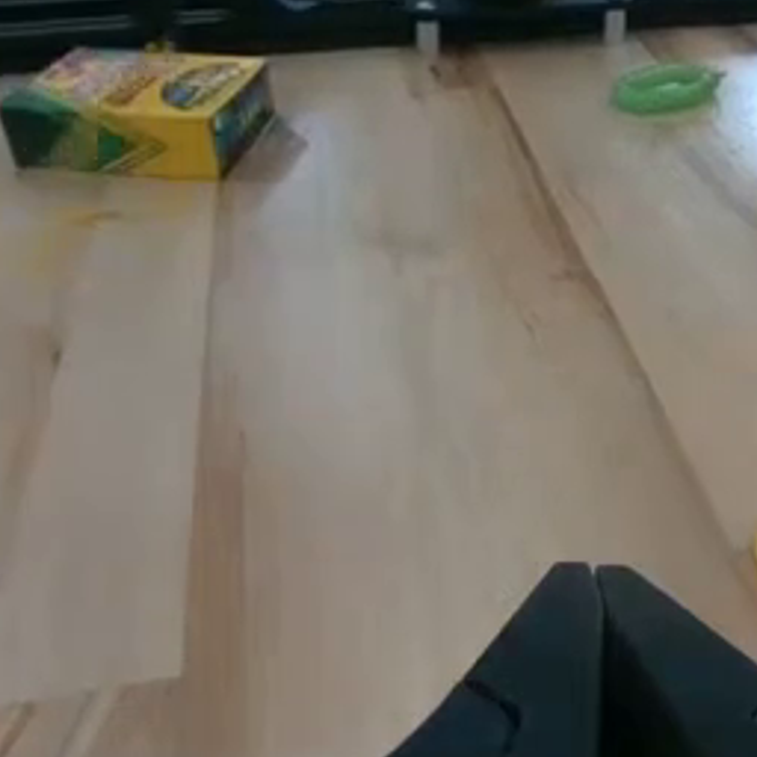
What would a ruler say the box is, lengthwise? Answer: The longest side of the box is approximately 11.2 cm.
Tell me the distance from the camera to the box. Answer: In camera coordinates, the box has a depth of 40.1 cm.
